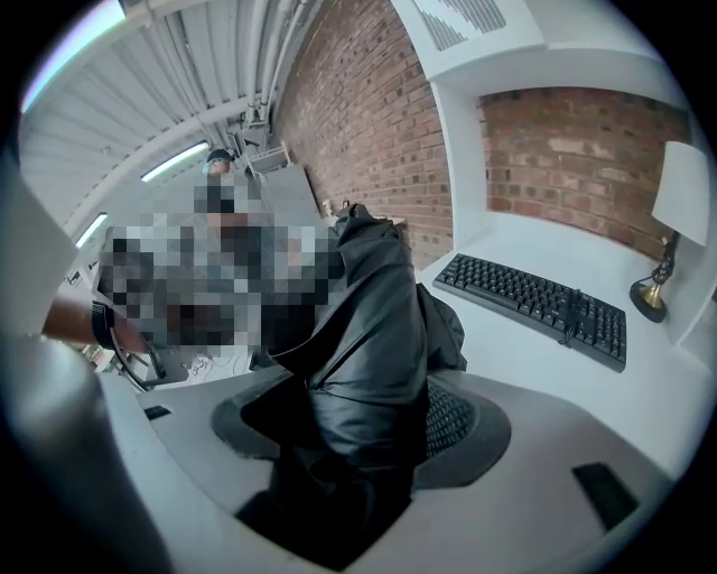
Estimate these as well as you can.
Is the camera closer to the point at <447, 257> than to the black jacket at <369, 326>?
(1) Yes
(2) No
(2) No
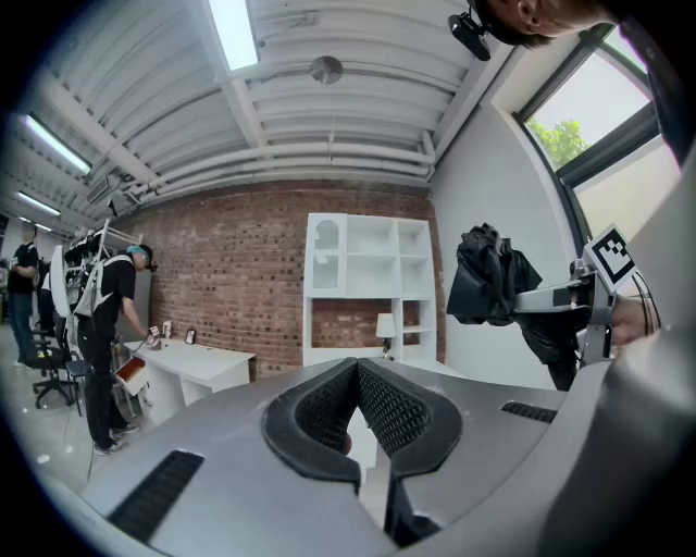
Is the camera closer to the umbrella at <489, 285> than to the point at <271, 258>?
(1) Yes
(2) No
(1) Yes
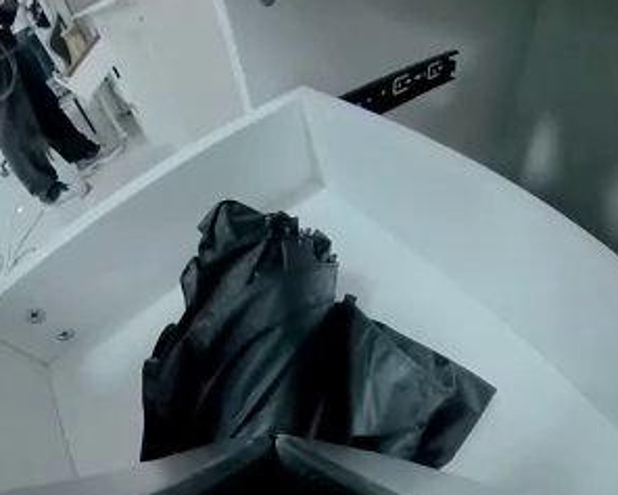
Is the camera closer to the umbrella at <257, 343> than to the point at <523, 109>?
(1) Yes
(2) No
(1) Yes
